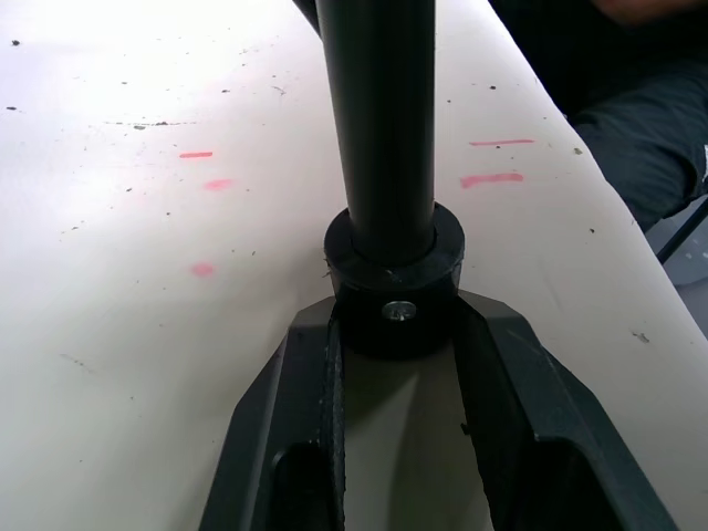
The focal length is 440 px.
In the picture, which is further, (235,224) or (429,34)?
(235,224)

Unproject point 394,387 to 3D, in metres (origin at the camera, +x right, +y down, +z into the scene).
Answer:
(0.009, 0.027, 0.094)

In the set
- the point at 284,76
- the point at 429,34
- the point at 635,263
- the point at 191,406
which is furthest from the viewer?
the point at 284,76

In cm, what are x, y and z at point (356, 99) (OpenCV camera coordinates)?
(0.1, -2.4, 6.3)

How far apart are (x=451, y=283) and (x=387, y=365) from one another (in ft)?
0.085

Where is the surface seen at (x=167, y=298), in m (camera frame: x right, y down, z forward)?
(-0.045, 0.008, 0.107)

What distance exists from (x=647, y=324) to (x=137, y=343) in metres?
0.118

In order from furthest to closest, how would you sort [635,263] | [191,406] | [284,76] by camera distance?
[284,76], [635,263], [191,406]

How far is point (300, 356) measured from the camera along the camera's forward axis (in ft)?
0.227

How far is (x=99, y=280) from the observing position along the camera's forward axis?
0.111 meters

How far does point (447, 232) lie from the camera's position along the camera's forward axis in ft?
0.281

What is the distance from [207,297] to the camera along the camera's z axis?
0.350 feet

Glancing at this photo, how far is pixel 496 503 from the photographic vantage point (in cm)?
6.8

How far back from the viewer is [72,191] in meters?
0.134

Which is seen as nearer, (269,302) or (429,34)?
(429,34)

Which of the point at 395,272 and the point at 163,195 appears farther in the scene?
the point at 163,195

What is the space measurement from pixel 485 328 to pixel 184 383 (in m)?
0.063

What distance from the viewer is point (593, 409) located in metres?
0.062

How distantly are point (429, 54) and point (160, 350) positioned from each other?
81 mm

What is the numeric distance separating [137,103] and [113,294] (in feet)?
0.294

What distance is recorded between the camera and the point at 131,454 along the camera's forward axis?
0.085 meters

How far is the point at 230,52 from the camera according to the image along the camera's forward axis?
0.185 m

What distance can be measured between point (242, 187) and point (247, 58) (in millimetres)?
81
